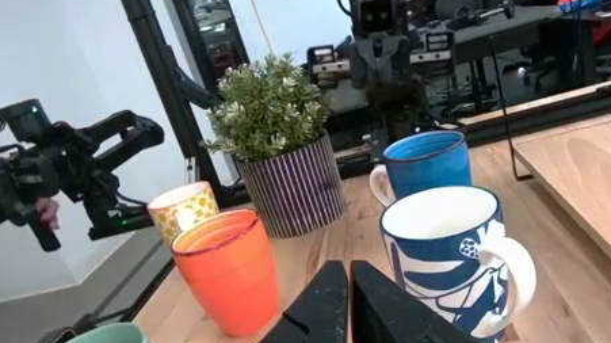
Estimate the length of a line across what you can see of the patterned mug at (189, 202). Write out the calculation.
Real size ~ 8.1 cm
Opposite edges: (156, 225), (211, 189)
Apparent size = sqrt((211 - 156)**2 + (225 - 189)**2) = 66 px
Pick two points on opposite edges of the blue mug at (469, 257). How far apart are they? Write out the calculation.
Real size ~ 11.5 cm
Opposite edges: (396, 202), (528, 301)
Apparent size = sqrt((528 - 396)**2 + (301 - 202)**2) = 165 px
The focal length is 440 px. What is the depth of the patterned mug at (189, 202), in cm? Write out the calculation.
Distance = focal length * real size / apparent size = 440 * 8.1 / 66 = 54.0 cm
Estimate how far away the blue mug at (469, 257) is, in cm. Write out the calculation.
Distance = focal length * real size / apparent size = 440 * 11.5 / 165 = 30.7 cm
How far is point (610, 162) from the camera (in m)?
0.43
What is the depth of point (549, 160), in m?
0.48
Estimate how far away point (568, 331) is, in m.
0.31
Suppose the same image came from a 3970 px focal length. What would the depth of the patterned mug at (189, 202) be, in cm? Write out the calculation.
Distance = focal length * real size / apparent size = 3970 * 8.1 / 66 = 487.2 cm
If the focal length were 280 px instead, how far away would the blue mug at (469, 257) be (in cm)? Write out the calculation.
Distance = focal length * real size / apparent size = 280 * 11.5 / 165 = 19.5 cm
